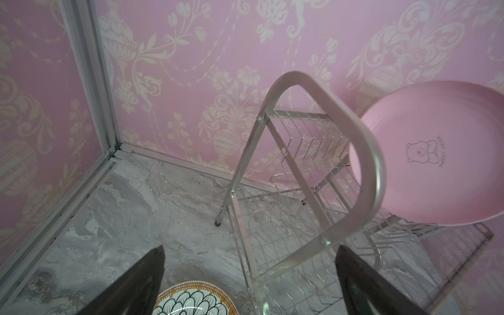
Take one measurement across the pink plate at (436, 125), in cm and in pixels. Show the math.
Actual size ≈ 19.2 cm
Edges: (432, 81), (432, 222)
Size in pixels = 222 − 81 = 141 px
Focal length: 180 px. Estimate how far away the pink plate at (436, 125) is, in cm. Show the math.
Distance from the camera = focal length × actual size ÷ size in pixels = 180 × 19.2 ÷ 141 = 24.5 cm
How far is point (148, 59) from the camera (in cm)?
39.0
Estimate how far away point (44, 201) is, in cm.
38.0
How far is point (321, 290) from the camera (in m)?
0.453
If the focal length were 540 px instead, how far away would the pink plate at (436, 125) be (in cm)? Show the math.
Distance from the camera = focal length × actual size ÷ size in pixels = 540 × 19.2 ÷ 141 = 73.5 cm
